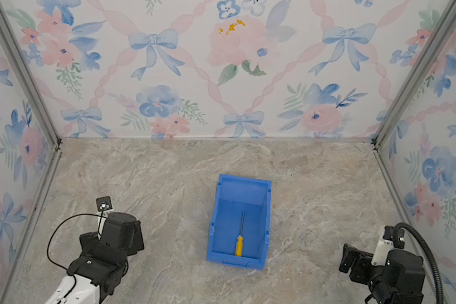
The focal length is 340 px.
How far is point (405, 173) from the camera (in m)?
1.106
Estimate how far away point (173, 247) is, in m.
0.964
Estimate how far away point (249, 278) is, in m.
0.907
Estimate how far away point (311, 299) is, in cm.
87.7
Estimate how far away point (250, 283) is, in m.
0.900
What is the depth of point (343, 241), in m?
0.978
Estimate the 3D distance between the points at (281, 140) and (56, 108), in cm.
79.8
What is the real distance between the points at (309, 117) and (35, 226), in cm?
96.3
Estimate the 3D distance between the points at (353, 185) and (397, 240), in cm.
43.5
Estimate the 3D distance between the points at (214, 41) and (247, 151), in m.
0.394
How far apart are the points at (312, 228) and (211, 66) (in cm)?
57.3
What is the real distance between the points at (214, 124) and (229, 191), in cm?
26.2
